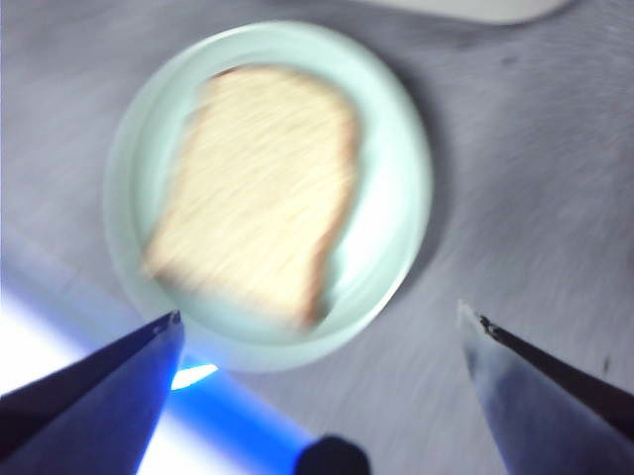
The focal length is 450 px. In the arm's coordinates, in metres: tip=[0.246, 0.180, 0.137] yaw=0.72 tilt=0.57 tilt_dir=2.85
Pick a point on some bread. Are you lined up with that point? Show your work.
Bread: at (248, 230)
Spot straight below the gripper: (395, 303)
Offset right in the picture ≈ -0.084 m
Offset up in the picture ≈ 0.042 m
Picture right, in the arm's axes = (cos(yaw), sin(yaw)) = (cos(0.72), sin(0.72)) = (0.752, 0.659)
Picture up, in the arm's axes = (-sin(yaw), cos(yaw)) = (-0.659, 0.752)
Move = offset right × picture right + offset up × picture up = -0.084 × (0.752, 0.659) + 0.042 × (-0.659, 0.752) = (-0.091, -0.024) m
New position = tip + move = (0.246, 0.180) + (-0.091, -0.024) = (0.155, 0.156) m
Length of the move = √((-0.091)² + (-0.024)²) = 0.094 m
Lined up (within 0.02 m)? 0.094 ≥ 0.02, so no
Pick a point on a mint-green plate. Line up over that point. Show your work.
Mint-green plate: at (372, 254)
Spot straight below the gripper: (395, 303)
Offset right in the picture ≈ -0.012 m
Offset up in the picture ≈ 0.028 m
Picture right, in the arm's axes = (cos(yaw), sin(yaw)) = (cos(0.72), sin(0.72)) = (0.752, 0.659)
Picture up, in the arm's axes = (-sin(yaw), cos(yaw)) = (-0.659, 0.752)
Move = offset right × picture right + offset up × picture up = -0.012 × (0.752, 0.659) + 0.028 × (-0.659, 0.752) = (-0.027, 0.013) m
New position = tip + move = (0.246, 0.180) + (-0.027, 0.013) = (0.219, 0.193) m
Length of the move = √((-0.027)² + 0.013²) = 0.030 m
Lined up already (within 0.02 m)? 0.030 ≥ 0.02, so no
